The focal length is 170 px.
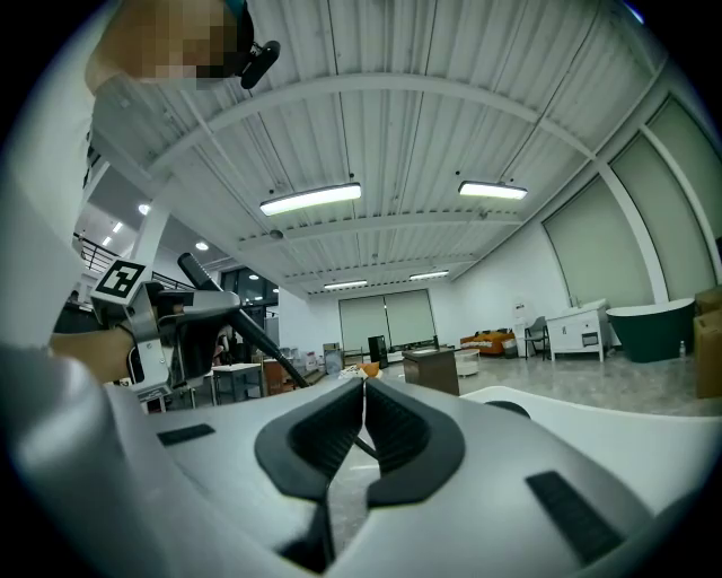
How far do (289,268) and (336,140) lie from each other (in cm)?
320.9

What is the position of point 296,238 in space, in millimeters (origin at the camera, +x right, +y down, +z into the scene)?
(-1124, -894, 2614)

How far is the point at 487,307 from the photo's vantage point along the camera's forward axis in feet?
14.145

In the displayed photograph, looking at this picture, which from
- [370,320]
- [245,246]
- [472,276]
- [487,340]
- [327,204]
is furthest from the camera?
[370,320]

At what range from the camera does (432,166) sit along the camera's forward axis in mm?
1791

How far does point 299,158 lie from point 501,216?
3583mm

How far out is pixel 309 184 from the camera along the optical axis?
1.886 metres

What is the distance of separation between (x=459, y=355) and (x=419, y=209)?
109.21 inches

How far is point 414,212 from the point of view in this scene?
2.665 metres

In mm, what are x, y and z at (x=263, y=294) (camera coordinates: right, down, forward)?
(-3913, 33, 6024)

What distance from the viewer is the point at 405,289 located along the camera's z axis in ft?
20.135

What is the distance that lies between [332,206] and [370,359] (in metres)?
4.762

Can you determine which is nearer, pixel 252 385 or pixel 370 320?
pixel 252 385

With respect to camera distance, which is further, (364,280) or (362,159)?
(364,280)

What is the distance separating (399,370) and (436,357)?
2.934 meters

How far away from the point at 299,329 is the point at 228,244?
3729 mm

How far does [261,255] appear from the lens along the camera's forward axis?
3.246 meters

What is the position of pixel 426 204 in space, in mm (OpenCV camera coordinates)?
(1010, -1434, 2495)

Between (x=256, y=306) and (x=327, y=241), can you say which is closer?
(x=327, y=241)

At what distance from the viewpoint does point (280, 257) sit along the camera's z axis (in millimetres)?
3476

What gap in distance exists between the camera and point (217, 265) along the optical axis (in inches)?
234.19

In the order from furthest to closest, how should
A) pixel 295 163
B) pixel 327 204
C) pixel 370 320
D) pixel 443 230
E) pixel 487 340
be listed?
pixel 370 320 → pixel 487 340 → pixel 443 230 → pixel 327 204 → pixel 295 163

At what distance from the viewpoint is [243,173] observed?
148.3cm
